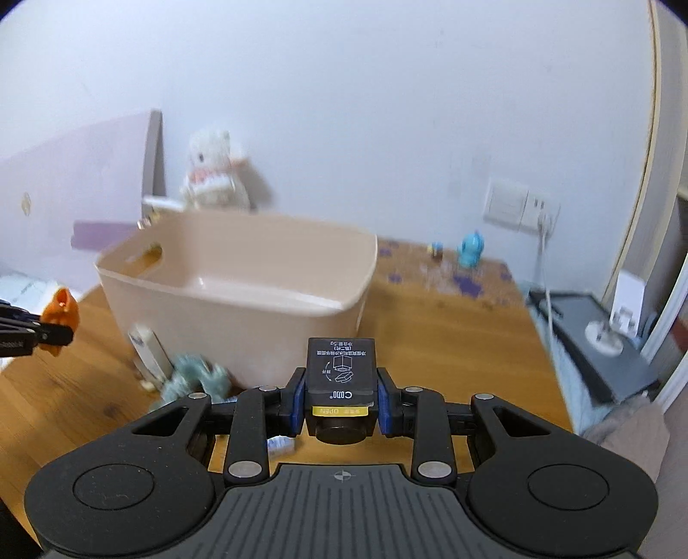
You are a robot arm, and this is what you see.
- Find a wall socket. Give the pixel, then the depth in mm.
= [522, 211], 573 millimetres
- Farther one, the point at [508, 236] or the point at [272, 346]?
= point at [508, 236]
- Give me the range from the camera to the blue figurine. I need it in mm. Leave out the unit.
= 570
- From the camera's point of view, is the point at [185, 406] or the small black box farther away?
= small black box
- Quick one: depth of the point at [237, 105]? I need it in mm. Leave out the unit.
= 571
